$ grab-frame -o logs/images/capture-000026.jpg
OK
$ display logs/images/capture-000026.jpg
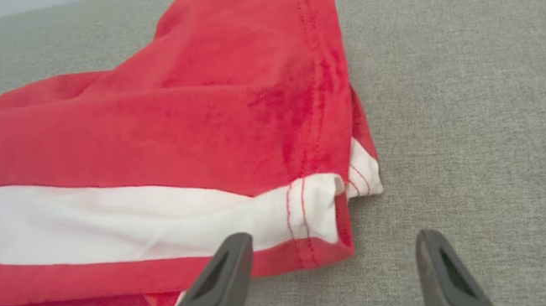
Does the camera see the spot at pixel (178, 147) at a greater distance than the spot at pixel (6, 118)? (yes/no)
No.

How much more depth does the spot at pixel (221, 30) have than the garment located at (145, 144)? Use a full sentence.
The depth gap between the garment located at (145, 144) and the farther spot at pixel (221, 30) is 3.0 cm.

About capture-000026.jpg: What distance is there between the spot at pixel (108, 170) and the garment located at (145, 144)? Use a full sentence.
The actual distance between the spot at pixel (108, 170) and the garment located at (145, 144) is close to 1.9 cm.

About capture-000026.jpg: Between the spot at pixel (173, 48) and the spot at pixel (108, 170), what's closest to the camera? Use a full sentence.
Of the spot at pixel (173, 48) and the spot at pixel (108, 170), the camera is closer to the spot at pixel (108, 170).

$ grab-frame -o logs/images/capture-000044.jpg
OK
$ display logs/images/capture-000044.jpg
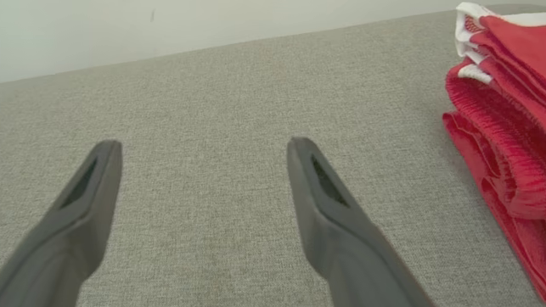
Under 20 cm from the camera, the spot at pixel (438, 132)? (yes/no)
No.

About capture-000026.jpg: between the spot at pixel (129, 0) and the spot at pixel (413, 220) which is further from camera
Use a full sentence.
Comparing the spot at pixel (413, 220) and the spot at pixel (129, 0), the more distant object is the spot at pixel (129, 0).

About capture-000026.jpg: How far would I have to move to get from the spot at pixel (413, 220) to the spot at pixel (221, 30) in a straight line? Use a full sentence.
The estimated distance from the spot at pixel (221, 30) to the spot at pixel (413, 220) is 12.1 cm.

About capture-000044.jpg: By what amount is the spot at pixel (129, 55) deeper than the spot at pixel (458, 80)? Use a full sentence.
The depth gap between the spot at pixel (458, 80) and the farther spot at pixel (129, 55) is 40.1 cm.

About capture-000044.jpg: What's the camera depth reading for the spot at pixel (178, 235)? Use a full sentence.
The spot at pixel (178, 235) lies at roughly 24.3 cm from the camera.

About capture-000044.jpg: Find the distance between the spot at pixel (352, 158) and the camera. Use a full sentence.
The picture puts the spot at pixel (352, 158) at a depth of 27.9 cm.

